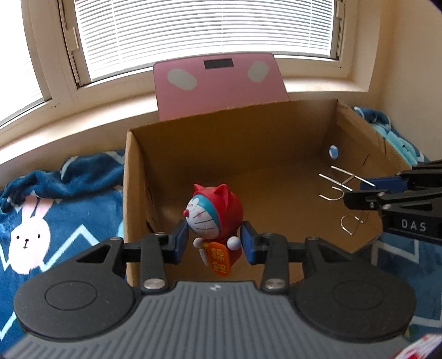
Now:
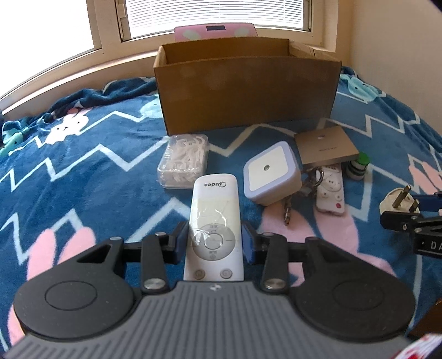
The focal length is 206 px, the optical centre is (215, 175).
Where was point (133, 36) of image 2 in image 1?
[93, 78]
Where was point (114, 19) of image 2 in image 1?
[64, 55]
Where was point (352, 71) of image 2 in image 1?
[386, 118]
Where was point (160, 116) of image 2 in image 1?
hidden
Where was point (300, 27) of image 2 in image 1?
[327, 54]
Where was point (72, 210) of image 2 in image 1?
out of view
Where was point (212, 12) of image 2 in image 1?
[211, 34]
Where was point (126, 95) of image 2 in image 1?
[92, 189]
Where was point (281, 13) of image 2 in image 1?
[306, 35]
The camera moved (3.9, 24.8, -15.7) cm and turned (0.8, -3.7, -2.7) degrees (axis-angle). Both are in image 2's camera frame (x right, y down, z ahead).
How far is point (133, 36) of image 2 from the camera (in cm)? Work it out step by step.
Same point in image 1: (93, 78)
Lens distortion: too large to triangulate
Depth ≈ 55.3 cm
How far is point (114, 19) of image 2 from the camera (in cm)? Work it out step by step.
Same point in image 1: (64, 55)
Lens distortion: too large to triangulate
Depth ≈ 47.8 cm
